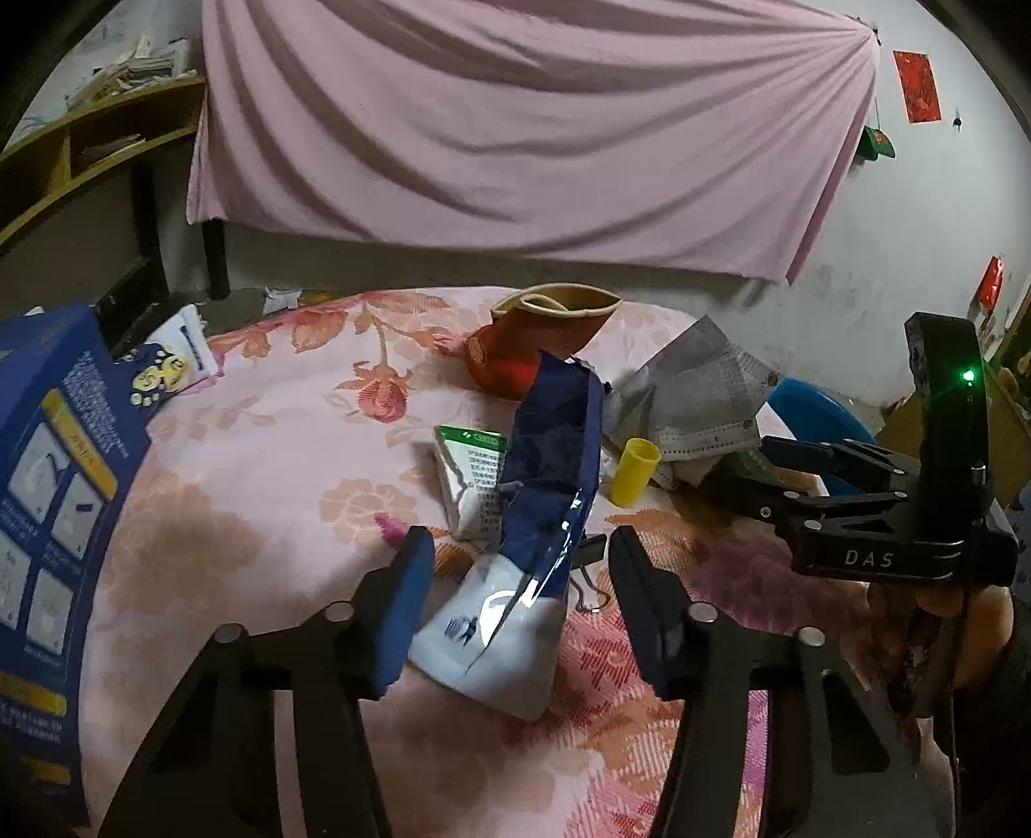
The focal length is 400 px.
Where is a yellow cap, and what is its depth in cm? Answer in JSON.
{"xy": [638, 461], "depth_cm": 15.6}
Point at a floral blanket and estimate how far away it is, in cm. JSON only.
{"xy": [284, 478], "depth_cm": 13.2}
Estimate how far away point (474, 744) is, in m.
0.09
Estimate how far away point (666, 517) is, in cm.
16.9
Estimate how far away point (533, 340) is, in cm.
17.2
